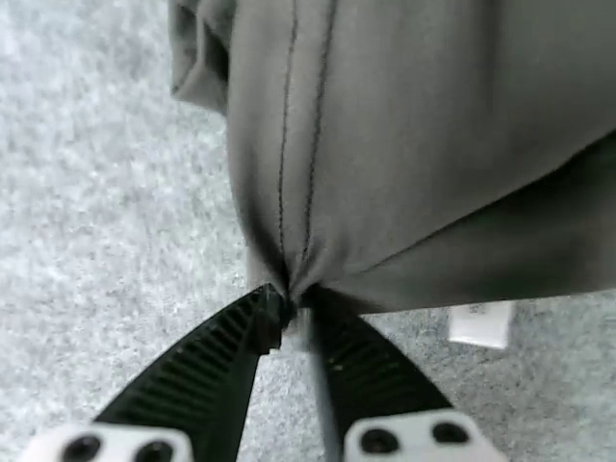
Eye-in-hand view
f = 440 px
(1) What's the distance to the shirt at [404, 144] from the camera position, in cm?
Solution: 10.8 centimeters.
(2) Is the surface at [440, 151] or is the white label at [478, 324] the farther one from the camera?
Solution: I think the white label at [478, 324].
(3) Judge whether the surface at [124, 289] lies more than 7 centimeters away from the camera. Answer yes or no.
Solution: yes
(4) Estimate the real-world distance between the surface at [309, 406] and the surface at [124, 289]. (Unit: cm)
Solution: Just about 7.4 centimeters.
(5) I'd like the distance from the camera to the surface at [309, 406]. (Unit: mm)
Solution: I'd estimate 153 millimeters.
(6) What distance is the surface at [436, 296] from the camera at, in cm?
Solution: Roughly 12.5 centimeters from the viewpoint.
